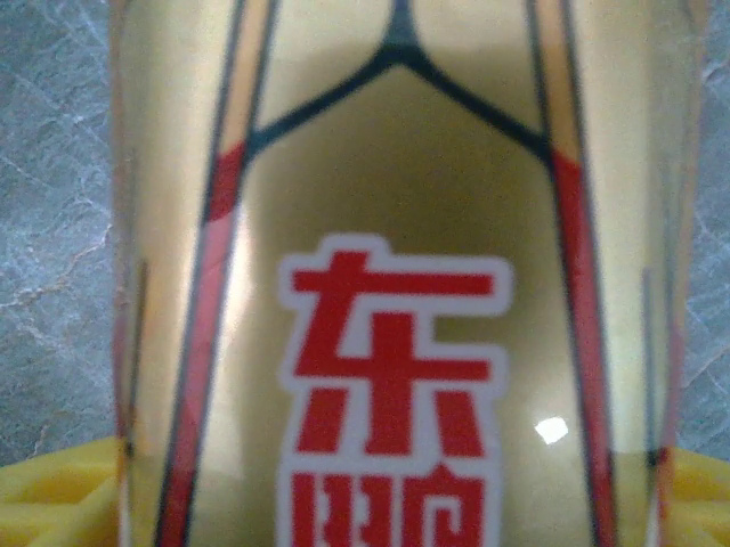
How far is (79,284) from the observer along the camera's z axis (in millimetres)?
99

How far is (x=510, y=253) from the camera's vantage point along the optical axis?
49 mm

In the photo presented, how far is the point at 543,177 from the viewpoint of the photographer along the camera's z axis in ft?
0.162

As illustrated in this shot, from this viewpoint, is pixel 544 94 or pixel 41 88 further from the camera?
pixel 41 88

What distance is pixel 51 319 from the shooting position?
0.100 m

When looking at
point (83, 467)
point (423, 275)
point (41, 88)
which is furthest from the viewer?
point (41, 88)

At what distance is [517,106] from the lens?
0.161 ft

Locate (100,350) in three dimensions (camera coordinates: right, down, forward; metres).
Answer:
(-0.061, 0.018, 0.101)

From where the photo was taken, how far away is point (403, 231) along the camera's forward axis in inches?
1.89

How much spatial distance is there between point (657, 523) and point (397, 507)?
3.4cm

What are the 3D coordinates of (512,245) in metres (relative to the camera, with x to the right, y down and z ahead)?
(0.016, -0.003, 0.049)

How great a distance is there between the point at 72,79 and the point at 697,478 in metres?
0.136

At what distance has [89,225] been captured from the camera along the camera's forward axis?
97 millimetres

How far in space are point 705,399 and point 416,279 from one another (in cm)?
8.8

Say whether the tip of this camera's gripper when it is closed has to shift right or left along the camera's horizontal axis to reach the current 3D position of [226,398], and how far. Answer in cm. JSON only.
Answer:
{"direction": "left", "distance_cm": 1.6}

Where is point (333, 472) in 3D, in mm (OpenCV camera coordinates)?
(-4, 22, 48)

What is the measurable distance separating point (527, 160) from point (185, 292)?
0.134 feet

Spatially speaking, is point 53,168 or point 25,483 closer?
point 25,483

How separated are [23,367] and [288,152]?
3.78 inches

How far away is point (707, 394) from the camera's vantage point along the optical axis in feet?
0.315

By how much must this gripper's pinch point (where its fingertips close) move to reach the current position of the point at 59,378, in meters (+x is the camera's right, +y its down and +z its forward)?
(-0.072, -0.010, 0.009)

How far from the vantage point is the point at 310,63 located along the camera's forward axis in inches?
1.89

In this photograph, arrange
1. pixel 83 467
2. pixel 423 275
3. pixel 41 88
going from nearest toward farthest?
pixel 423 275
pixel 83 467
pixel 41 88

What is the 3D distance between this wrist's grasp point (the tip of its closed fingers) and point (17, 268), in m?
0.087

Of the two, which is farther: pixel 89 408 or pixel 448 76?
pixel 89 408
